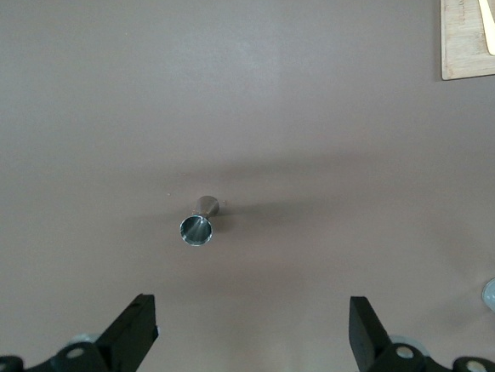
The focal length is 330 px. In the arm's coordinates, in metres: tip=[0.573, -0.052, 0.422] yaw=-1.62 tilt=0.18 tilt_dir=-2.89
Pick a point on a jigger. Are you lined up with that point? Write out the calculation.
Jigger: at (196, 228)
Spot straight below the gripper: (255, 150)
Error right in the picture ≈ -0.096 m
Error up in the picture ≈ -0.102 m
Picture right, in the arm's axes = (cos(yaw), sin(yaw)) = (cos(-1.62), sin(-1.62)) = (-0.049, -0.999)
Picture up, in the arm's axes = (-sin(yaw), cos(yaw)) = (0.999, -0.049)
Move = error right * picture right + error up * picture up = -0.096 * (-0.049, -0.999) + (-0.102) * (0.999, -0.049) = (-0.097, 0.101) m
New position = tip + move = (0.573, -0.052) + (-0.097, 0.101) = (0.476, 0.049) m
Distance to move = sqrt((-0.097)^2 + 0.101^2) = 0.140 m
Lined up (within 0.02 m)? 0.140 >= 0.02, so no
